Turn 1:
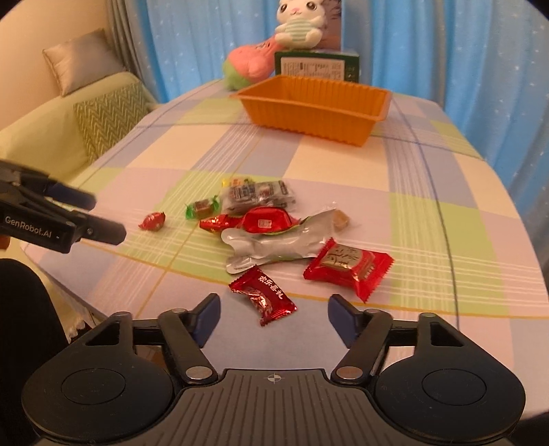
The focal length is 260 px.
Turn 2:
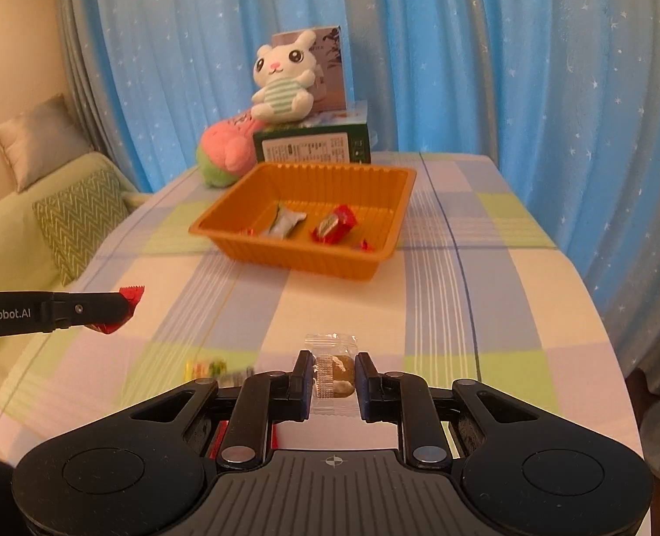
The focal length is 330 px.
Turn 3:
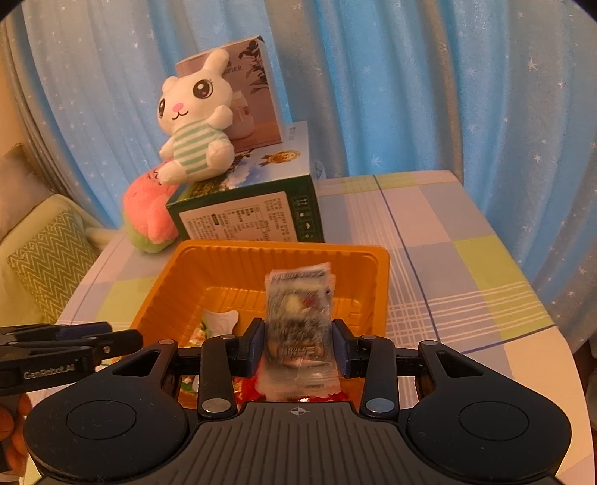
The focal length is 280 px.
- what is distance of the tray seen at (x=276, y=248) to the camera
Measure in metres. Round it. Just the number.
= 0.32
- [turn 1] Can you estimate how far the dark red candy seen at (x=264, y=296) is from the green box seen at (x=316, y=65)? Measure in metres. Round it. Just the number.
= 0.55
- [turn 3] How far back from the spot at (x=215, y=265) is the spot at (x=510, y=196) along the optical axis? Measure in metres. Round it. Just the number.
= 0.18
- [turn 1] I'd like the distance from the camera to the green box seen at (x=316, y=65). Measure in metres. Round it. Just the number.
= 0.50
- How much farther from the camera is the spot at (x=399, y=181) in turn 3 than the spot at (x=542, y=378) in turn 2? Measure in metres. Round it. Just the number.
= 0.26
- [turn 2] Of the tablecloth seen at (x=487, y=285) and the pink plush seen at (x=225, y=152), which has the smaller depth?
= tablecloth
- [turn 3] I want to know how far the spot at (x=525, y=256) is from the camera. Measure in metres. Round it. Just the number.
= 0.59
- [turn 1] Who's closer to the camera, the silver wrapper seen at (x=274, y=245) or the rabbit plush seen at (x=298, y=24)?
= silver wrapper
